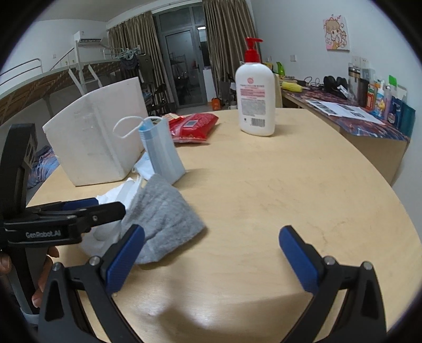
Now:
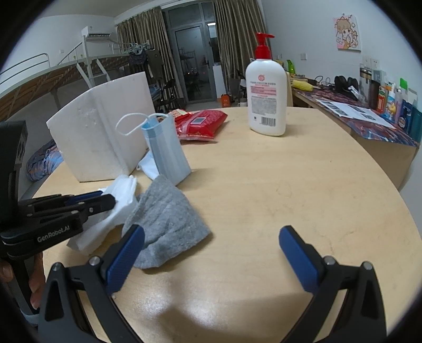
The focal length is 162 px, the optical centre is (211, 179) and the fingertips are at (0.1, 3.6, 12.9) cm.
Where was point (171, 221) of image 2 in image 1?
[167, 217]
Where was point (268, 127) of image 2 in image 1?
[258, 127]
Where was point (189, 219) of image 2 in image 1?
[185, 214]
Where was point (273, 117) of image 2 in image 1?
[263, 118]
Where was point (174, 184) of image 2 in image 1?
[169, 183]
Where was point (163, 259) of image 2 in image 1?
[161, 254]
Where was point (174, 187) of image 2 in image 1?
[170, 185]
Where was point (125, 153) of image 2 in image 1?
[121, 156]
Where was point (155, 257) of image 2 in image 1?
[154, 252]
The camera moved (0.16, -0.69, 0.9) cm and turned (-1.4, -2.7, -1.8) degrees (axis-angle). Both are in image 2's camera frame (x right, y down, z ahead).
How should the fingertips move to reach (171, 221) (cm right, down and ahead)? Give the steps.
In image 1: (167, 217)
Lens distortion: small
Without the rotation = (167, 217) rotated by (1.4, 2.7, 1.8) degrees = (174, 211)
Parallax in y = 211 - 221 = -10 px
Pixels from centre = 211 - 179 = 32 px
Depth = (focal length * move down - pixels from centre * move ahead) / parallax = (162 * (-0.69) - 32 * 0.9) / (-10) = (-111.78 - 28.8) / (-10) = -140.58 / (-10) = 14.1 cm
Right of the camera ≈ -3.7 cm
Down from the camera ≈ 3.8 cm
From the fingertips = (right, down, depth) - fingertips = (-3.7, 3.8, 14.1) - (0.1, 3.6, 12.9) = (-3.8, 0.2, 1.2) cm
Would closing now pinch that exact spot? maybe
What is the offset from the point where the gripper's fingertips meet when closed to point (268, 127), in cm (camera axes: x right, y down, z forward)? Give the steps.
In image 1: (258, 127)
Lens distortion: small
Without the rotation = (258, 127) rotated by (1.4, 2.7, 1.8) degrees = (269, 123)
Parallax in y = 123 - 127 = -4 px, too small to triangulate
Depth ≈ 27.6 cm
Right of the camera ≈ 10.5 cm
Down from the camera ≈ -9.7 cm
From the fingertips = (right, down, depth) - fingertips = (10.5, -9.7, 27.6) - (0.1, 3.6, 12.9) = (10.4, -13.3, 14.7) cm
Would closing now pinch that exact spot? no
